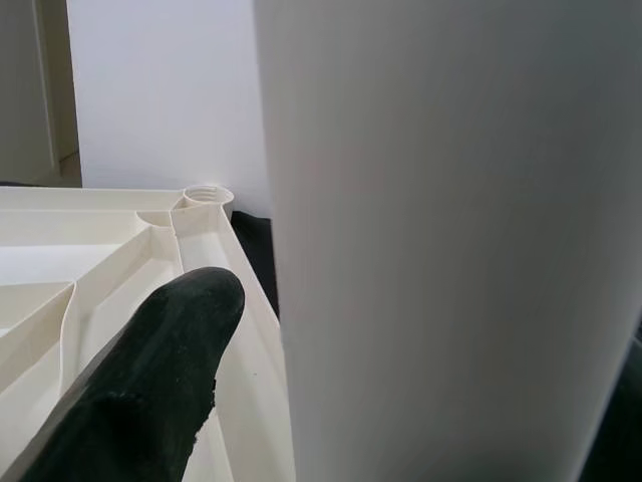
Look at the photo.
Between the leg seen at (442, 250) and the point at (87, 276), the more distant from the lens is the point at (87, 276).
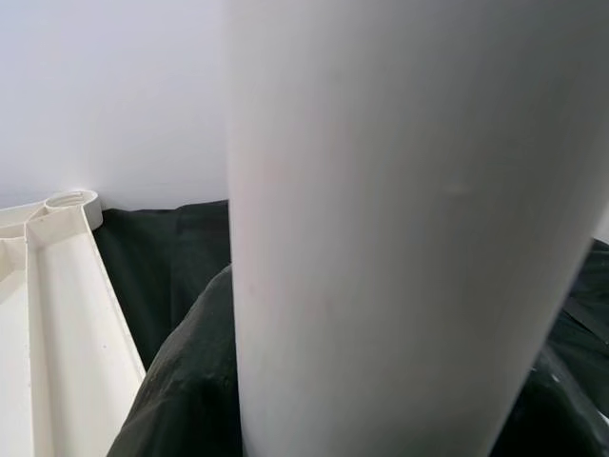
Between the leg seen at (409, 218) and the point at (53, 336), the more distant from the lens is the point at (53, 336).
